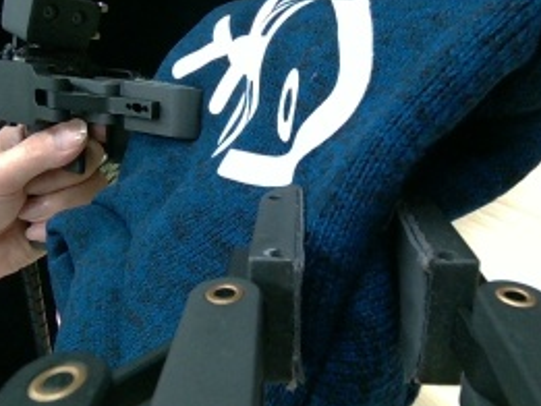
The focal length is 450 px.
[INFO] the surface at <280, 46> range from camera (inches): 6
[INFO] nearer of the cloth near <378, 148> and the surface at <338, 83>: cloth near <378, 148>
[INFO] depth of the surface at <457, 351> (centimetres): 7
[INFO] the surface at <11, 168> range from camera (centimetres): 22
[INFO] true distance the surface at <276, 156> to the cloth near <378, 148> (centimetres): 6
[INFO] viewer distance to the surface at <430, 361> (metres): 0.08
